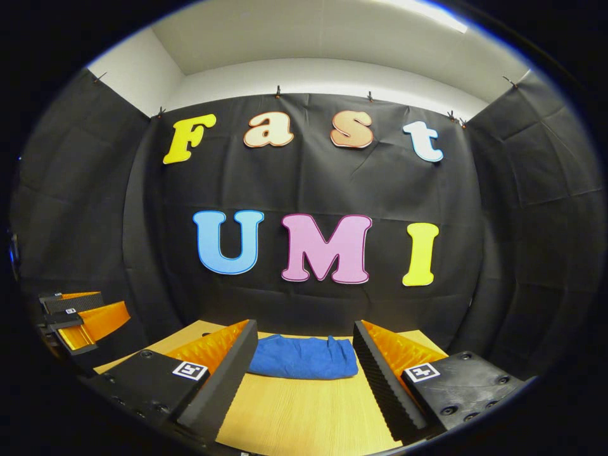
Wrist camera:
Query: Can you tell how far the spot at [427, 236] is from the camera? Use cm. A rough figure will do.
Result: 73
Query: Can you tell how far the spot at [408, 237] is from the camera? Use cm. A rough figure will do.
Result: 73
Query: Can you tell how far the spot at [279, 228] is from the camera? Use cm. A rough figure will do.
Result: 78
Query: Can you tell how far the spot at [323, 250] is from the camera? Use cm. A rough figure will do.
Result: 76
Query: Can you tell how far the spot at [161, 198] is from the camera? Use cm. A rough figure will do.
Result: 79
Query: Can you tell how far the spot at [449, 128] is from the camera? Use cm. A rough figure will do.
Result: 71
